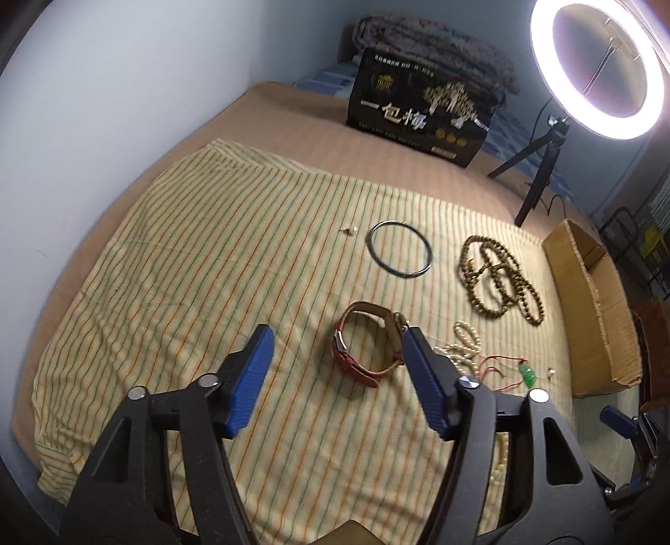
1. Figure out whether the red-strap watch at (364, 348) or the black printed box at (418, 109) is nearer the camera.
The red-strap watch.
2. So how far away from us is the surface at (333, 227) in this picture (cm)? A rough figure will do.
25 cm.
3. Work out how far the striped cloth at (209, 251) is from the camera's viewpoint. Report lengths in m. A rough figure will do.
0.21 m.
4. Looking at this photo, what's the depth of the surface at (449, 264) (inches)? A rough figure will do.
10 in.
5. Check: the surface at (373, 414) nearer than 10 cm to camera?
No.
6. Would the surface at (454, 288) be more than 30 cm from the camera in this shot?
No.
